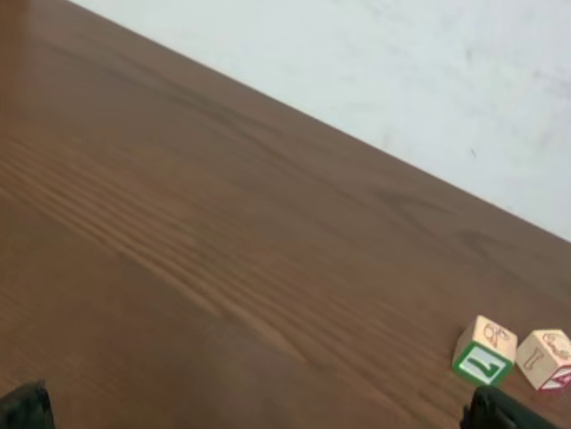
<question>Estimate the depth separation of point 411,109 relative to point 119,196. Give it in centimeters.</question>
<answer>In this image, point 411,109 is behind point 119,196 by roughly 19 cm.</answer>
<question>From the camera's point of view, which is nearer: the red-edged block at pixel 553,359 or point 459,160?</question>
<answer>Measured from the camera, the closer of the red-edged block at pixel 553,359 and point 459,160 is the red-edged block at pixel 553,359.</answer>
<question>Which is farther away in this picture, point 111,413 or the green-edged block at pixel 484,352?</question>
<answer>Of point 111,413 and the green-edged block at pixel 484,352, the more remote from the camera is the green-edged block at pixel 484,352.</answer>
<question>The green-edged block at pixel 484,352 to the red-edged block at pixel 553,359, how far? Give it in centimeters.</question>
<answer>As the crow flies, the green-edged block at pixel 484,352 to the red-edged block at pixel 553,359 is 5 cm.</answer>
